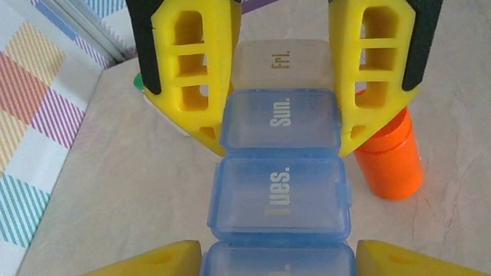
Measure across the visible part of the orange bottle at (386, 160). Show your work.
Actual size ≈ 4.9 cm
Opposite edges: (362, 171), (417, 148)
Size in pixels = sqrt((417 - 362)^2 + (171 - 148)^2) = 60 px
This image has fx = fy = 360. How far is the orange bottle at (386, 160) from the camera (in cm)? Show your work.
Depth = focal length * actual size / size in pixels = 360 * 4.9 / 60 = 29.4 cm
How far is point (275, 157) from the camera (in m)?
0.11
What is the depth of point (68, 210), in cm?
52.9
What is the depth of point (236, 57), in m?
0.14
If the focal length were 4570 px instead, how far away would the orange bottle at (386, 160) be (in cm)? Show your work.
Depth = focal length * actual size / size in pixels = 4570 * 4.9 / 60 = 373.2 cm
